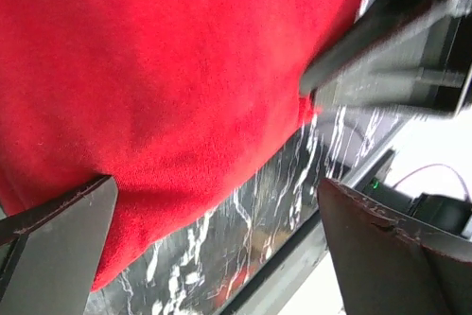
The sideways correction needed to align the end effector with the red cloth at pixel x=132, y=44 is 3.0 centimeters left.
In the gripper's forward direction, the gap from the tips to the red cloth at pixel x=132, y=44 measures 3.3 centimeters.
